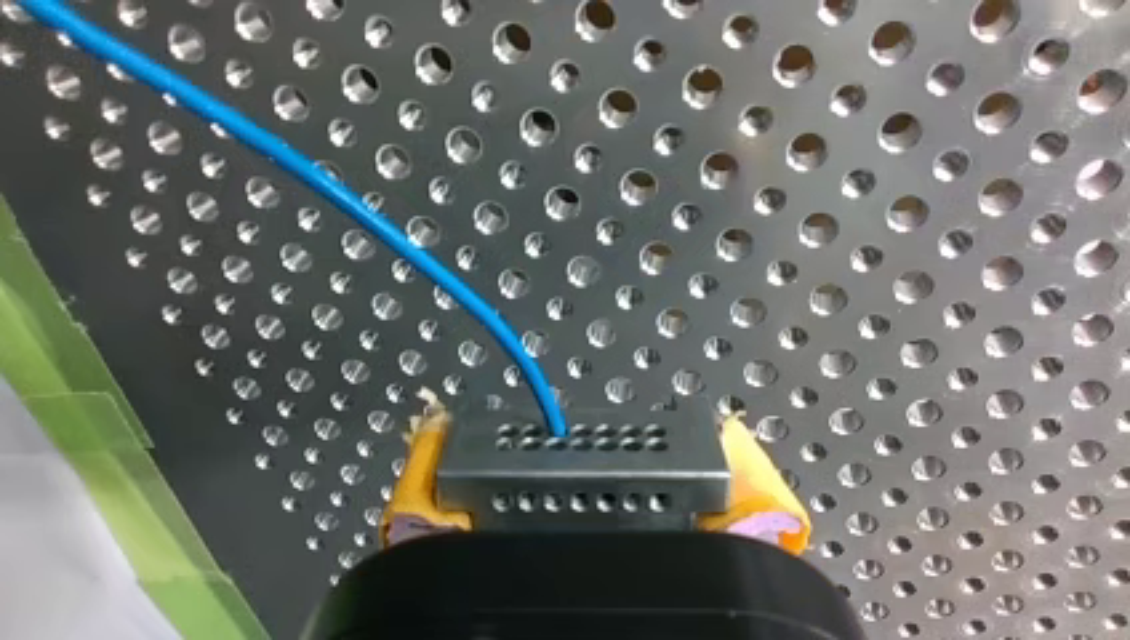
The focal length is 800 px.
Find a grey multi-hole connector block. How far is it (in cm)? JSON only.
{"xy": [632, 473], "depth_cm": 11.2}
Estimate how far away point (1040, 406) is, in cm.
21.2
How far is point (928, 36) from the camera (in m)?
0.17
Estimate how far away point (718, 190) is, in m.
0.20
